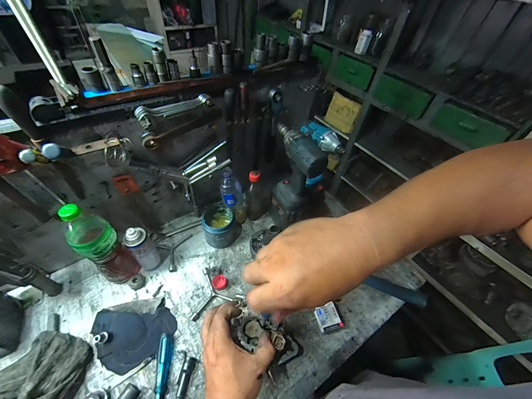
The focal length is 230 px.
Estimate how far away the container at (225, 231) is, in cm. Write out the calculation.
Edge pixels: (220, 204), (220, 249)
Actual size across the line of sight ≈ 13.5 cm
Size in pixels = 249 - 204 = 45 px
Depth = focal length × actual size / size in pixels = 230 × 13.5 / 45 = 69.0 cm
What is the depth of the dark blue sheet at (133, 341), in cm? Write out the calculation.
Edge pixels: (97, 357), (173, 314)
Actual size across the line of sight ≈ 20.6 cm
Size in pixels = √((173 - 97)² + (357 - 314)²) = 87 px
Depth = focal length × actual size / size in pixels = 230 × 20.6 / 87 = 54.5 cm
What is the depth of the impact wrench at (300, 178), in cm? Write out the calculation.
Edge pixels: (292, 129), (283, 228)
Actual size across the line of sight ≈ 27.0 cm
Size in pixels = √((292 - 283)² + (228 - 129)²) = 99 px
Depth = focal length × actual size / size in pixels = 230 × 27.0 / 99 = 62.7 cm
